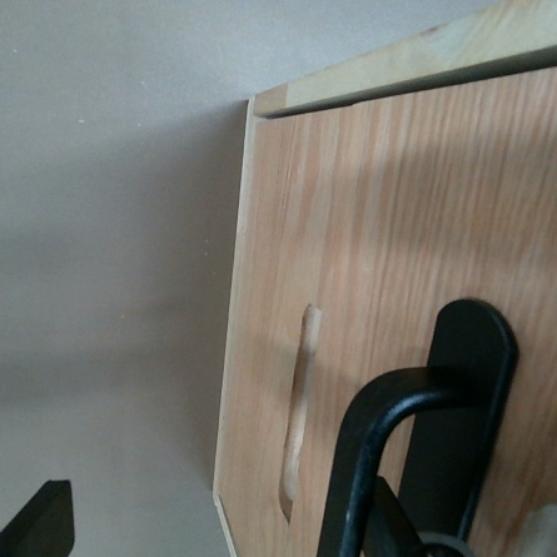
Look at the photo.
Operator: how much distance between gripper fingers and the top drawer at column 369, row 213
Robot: Approx. 109 millimetres.
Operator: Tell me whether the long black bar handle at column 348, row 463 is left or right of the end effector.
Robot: Right.
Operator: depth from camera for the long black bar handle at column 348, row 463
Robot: Approx. 131 millimetres.
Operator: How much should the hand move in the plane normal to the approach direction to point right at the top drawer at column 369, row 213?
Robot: Right: 59 millimetres; up: 84 millimetres.
